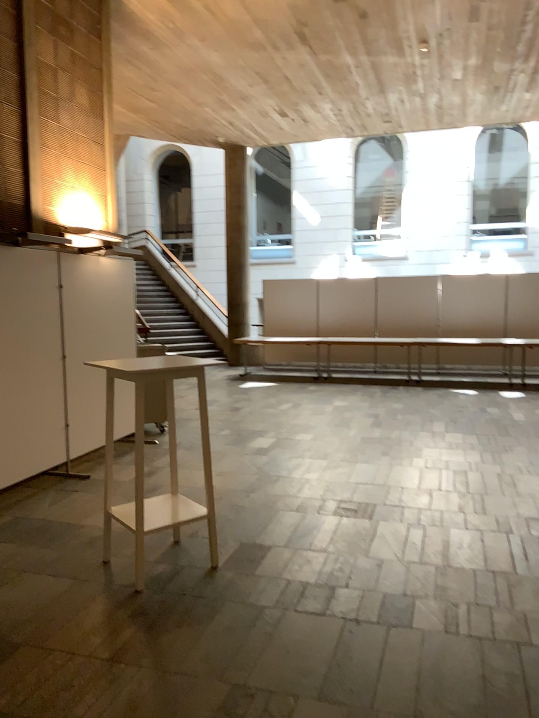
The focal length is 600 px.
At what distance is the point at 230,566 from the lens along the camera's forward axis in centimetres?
340

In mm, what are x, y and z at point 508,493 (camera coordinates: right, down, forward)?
(1815, 1080, 4531)

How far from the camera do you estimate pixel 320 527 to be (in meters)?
3.96

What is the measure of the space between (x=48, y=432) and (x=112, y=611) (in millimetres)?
2362

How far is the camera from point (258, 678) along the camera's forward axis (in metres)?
2.40

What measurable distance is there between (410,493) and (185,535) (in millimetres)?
1794

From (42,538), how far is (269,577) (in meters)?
1.55

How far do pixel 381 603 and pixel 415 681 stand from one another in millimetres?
616

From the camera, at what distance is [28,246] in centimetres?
464

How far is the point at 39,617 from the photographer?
2.88 meters

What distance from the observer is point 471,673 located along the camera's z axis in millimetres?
2434

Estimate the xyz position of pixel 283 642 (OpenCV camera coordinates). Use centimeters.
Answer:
(7, 129, 265)

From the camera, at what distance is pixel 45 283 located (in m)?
4.85

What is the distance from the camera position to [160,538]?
374 cm

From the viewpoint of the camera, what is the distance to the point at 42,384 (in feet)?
15.9

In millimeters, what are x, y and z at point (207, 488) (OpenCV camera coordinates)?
(-345, 780, 3408)

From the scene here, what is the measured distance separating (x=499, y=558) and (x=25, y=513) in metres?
3.18
